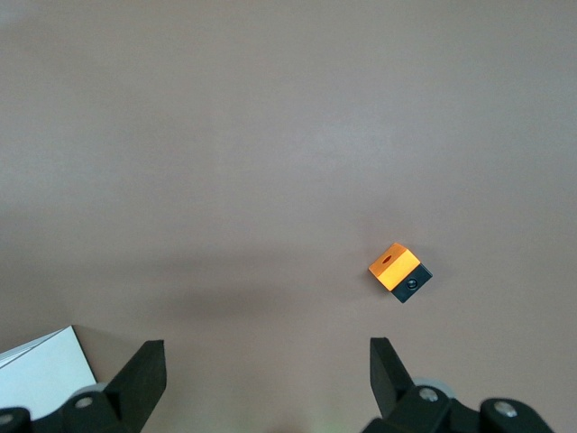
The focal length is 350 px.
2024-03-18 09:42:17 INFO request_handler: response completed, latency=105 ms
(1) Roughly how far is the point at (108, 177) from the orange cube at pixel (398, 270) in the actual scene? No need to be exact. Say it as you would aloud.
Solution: fifty-six centimetres
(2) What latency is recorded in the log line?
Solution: The recorded latency is 105 ms.
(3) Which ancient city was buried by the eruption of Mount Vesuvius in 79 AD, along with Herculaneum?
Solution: The city of Pompeii was buried by the eruption.
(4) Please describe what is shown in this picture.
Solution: The picture shows a small orange and black block on a plain greyish-beige surface, with two black gripper fingers at the bottom edge and part of a white object at the lower left.
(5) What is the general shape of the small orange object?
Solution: Box-like, with straight edges
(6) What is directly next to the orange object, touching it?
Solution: A small black piece is directly next to the orange object.
